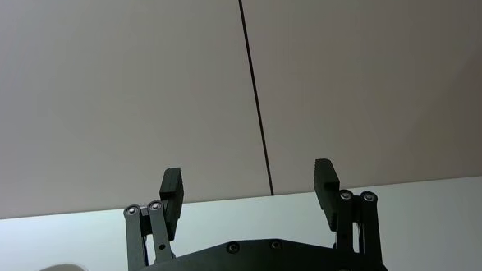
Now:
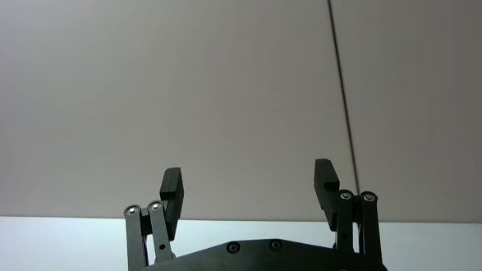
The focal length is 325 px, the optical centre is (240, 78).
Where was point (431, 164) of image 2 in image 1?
[333, 136]
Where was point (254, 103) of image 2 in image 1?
[165, 82]
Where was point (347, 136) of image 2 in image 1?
[258, 113]
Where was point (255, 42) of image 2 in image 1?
[165, 18]
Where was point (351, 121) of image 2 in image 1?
[261, 97]
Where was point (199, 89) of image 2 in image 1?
[106, 68]
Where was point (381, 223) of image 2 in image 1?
[289, 195]
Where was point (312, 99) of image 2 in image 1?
[223, 77]
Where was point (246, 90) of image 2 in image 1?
[156, 69]
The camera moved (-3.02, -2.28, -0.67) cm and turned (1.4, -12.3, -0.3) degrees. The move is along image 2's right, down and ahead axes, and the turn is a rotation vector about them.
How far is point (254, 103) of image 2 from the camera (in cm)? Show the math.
Same point in image 1: (165, 82)
Lens distortion: small
Without the rotation = (165, 82) rotated by (-1.4, 12.3, 0.3) degrees = (236, 90)
Shift in x = 236 − 254 = -18 px
Pixels from centre = 236 − 240 = -4 px
Depth = (focal length × move right − pixels from centre × move ahead) / shift = (325 × (-3.02) − (-4) × (-0.67)) / (-18) = (-981.5 − 2.68) / (-18) = -984.18 / (-18) = 54.7 cm
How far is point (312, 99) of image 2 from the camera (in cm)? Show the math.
Same point in image 1: (223, 77)
Lens distortion: small
Without the rotation = (223, 77) rotated by (-1.4, 12.3, 0.3) degrees = (293, 85)
Shift in x = 293 − 312 = -19 px
Pixels from centre = 293 − 240 = 53 px
Depth = (focal length × move right − pixels from centre × move ahead) / shift = (325 × (-3.02) − 53 × (-0.67)) / (-19) = (-981.5 − (-35.51)) / (-19) = -945.99 / (-19) = 49.8 cm
